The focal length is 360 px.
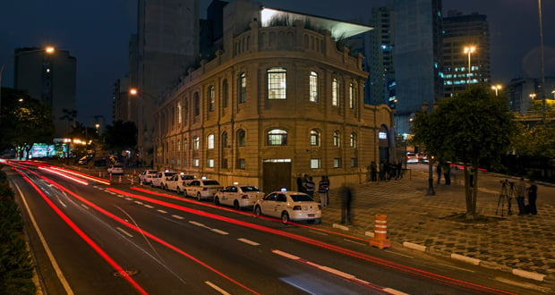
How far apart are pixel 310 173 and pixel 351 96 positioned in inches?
420

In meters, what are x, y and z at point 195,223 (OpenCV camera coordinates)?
(-3.79, 3.54, 16.69)

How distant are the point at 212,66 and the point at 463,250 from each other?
30.5 metres

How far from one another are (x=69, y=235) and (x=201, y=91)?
87.3 feet

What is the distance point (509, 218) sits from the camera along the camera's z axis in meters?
17.1

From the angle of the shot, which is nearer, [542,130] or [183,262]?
[183,262]

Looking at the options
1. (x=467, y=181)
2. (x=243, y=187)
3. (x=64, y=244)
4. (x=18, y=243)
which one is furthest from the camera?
(x=243, y=187)

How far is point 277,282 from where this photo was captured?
8.73 m

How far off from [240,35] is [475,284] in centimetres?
2705

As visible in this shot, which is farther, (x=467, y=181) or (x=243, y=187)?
(x=243, y=187)

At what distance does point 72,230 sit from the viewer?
1516 cm

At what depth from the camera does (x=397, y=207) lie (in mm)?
20953

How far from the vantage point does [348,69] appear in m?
34.3

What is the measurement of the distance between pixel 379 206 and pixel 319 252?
11111 millimetres

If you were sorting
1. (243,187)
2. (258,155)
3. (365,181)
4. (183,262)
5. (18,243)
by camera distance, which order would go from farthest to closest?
1. (365,181)
2. (258,155)
3. (243,187)
4. (183,262)
5. (18,243)

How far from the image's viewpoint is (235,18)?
42344 millimetres

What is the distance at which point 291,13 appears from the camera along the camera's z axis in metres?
43.8

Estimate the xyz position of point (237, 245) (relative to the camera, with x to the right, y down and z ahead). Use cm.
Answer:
(-139, 341, 1255)

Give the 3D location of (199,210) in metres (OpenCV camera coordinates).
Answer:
(-4.65, 3.74, 21.39)

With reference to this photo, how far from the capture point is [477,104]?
1566cm

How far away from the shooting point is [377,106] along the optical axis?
40.4m

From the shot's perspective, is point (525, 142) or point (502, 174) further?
point (502, 174)

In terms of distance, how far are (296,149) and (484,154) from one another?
49.0 ft
